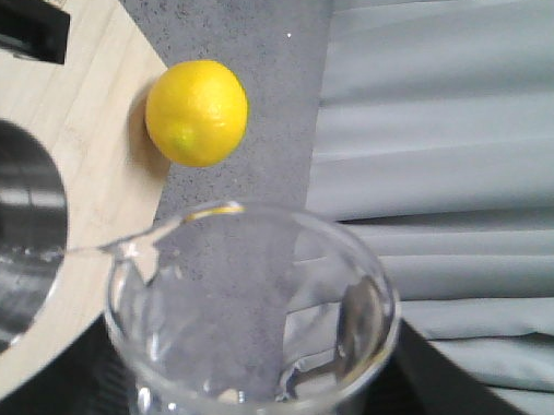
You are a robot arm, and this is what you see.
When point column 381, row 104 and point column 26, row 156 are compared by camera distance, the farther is point column 381, row 104.
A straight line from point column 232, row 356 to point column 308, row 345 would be 0.7 inches long.
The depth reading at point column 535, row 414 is 19.7 inches.
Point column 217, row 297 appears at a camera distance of 4.6 inches.
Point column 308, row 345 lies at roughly 4.6 inches from the camera.
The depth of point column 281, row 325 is 4.7 inches.
